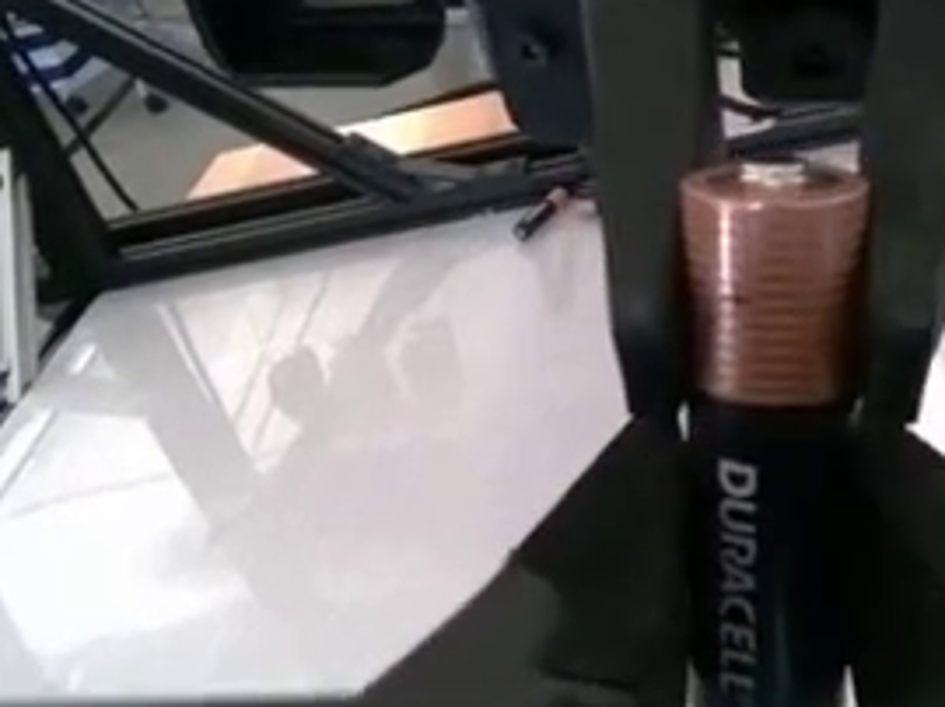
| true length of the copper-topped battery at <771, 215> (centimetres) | 2 |
